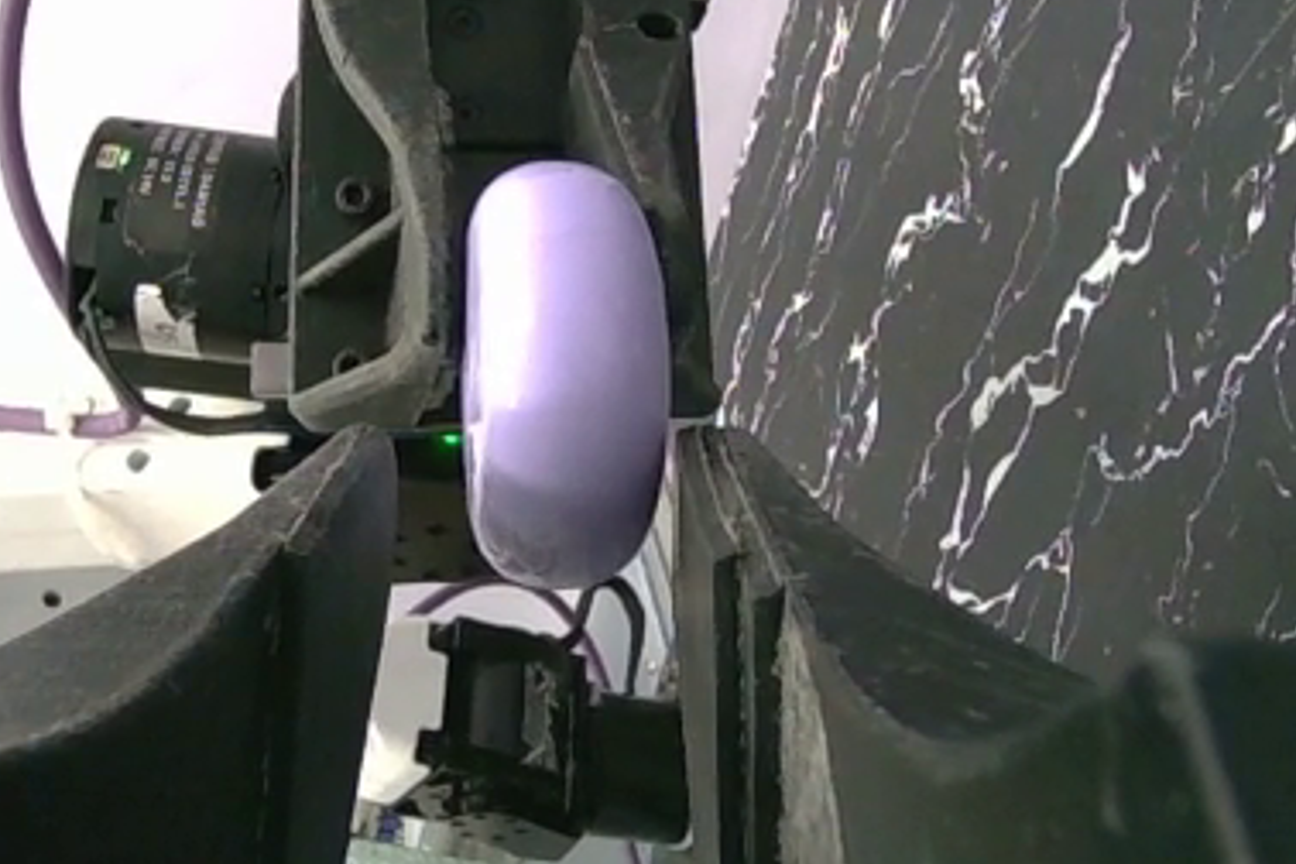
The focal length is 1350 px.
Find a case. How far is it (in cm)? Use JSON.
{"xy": [567, 368], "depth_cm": 13.8}
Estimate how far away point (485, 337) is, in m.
0.146
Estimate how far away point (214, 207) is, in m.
0.304
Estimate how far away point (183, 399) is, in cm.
36.8
